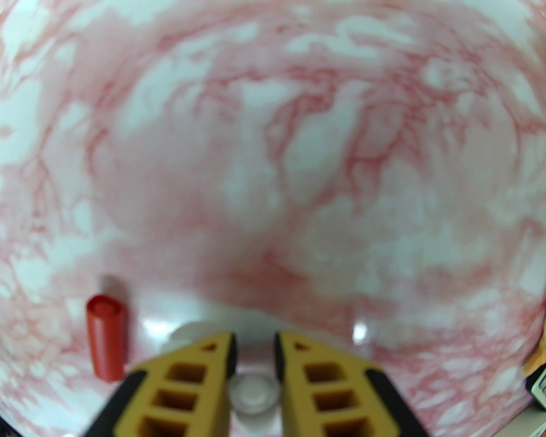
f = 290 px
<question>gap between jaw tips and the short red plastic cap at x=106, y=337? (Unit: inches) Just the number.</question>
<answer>2.4</answer>
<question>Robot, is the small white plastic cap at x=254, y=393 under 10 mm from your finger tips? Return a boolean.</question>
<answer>false</answer>
